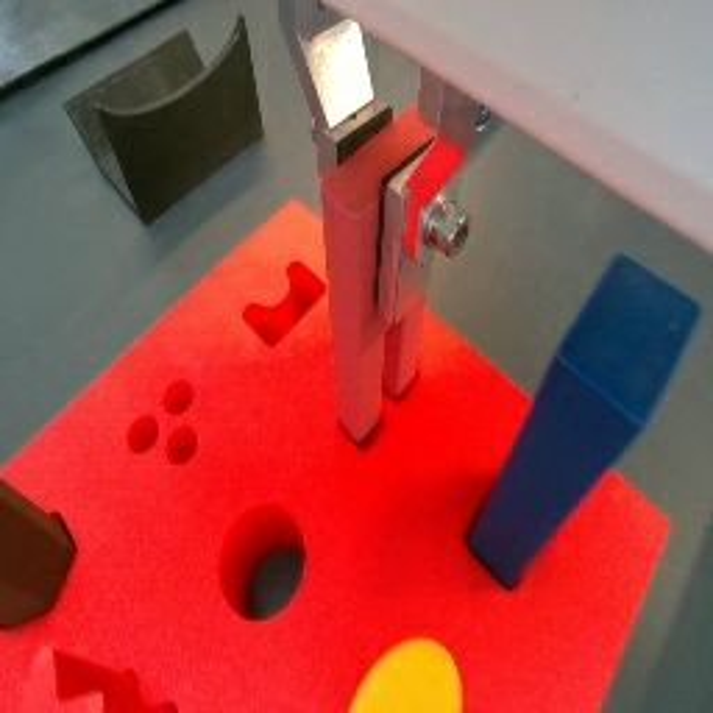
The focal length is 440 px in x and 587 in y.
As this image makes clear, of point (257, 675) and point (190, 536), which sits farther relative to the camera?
point (190, 536)

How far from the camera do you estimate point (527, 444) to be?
11.7cm

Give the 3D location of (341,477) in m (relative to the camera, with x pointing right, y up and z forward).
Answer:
(-0.003, -0.039, 0.190)

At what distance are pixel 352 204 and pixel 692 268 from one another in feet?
0.981

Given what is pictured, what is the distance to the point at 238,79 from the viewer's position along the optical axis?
1.121ft

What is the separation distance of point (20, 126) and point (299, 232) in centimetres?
33.2

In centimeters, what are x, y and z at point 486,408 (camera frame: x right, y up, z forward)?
(6.4, -1.7, 20.2)

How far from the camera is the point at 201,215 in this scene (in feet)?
1.120

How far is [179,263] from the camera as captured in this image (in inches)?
12.60

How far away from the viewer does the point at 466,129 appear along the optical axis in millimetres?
107

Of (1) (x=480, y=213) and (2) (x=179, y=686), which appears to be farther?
(1) (x=480, y=213)

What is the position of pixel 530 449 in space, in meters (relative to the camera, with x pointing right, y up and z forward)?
(0.049, -0.018, 0.117)

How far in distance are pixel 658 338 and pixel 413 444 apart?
0.112 m

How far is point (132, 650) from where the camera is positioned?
0.163 metres

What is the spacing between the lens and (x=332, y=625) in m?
0.165

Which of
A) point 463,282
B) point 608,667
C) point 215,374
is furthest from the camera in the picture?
point 463,282

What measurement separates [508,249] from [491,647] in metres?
0.217

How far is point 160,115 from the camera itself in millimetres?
309

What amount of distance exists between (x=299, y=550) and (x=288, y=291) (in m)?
0.102

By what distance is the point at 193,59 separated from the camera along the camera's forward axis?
40.1 centimetres

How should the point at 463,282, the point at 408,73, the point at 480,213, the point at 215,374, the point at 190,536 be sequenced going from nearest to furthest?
1. the point at 190,536
2. the point at 215,374
3. the point at 463,282
4. the point at 480,213
5. the point at 408,73

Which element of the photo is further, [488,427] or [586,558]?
[488,427]

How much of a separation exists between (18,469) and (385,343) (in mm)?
173
